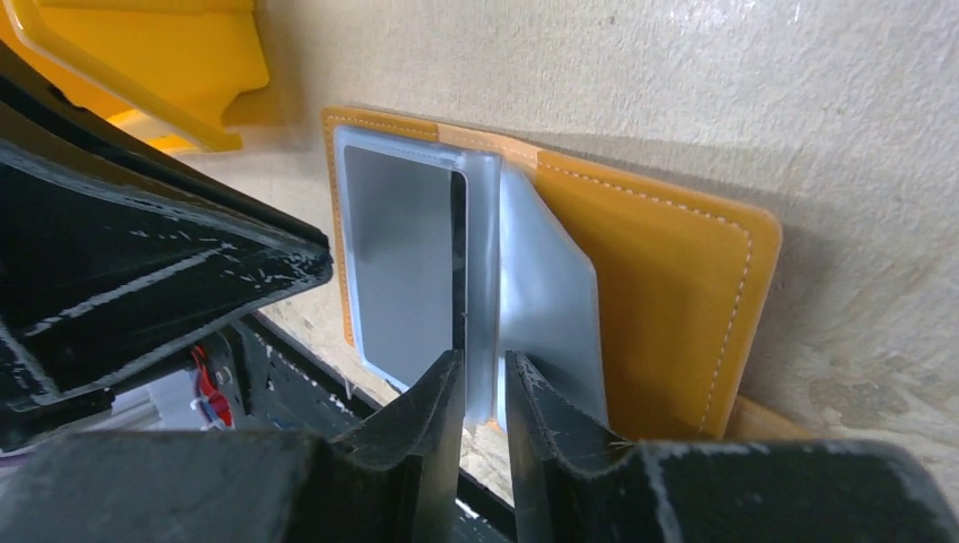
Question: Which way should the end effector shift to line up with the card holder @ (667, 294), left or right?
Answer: right

